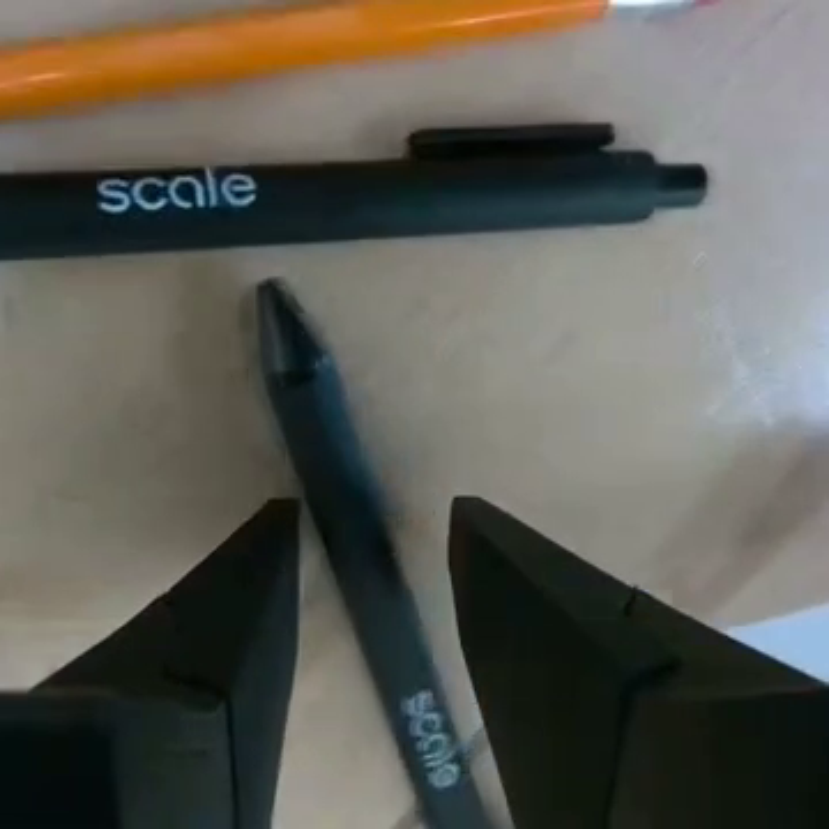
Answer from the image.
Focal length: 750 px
What lateral correction lines the TCP up with the black pen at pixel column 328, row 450?
left by 9 millimeters
